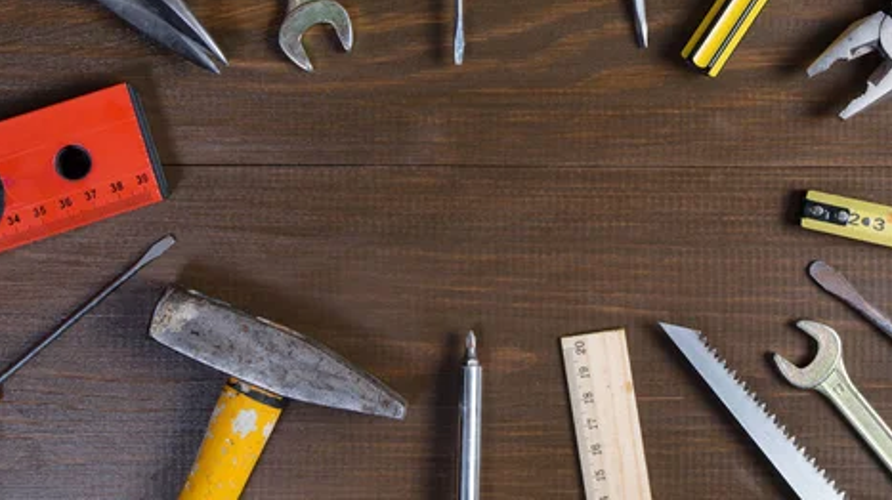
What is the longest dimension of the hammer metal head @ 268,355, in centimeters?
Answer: Probably 10.3 centimeters.
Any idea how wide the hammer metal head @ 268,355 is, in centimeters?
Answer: I'd estimate 2.5 centimeters.
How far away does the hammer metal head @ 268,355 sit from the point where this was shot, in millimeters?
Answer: 624 millimeters or so.
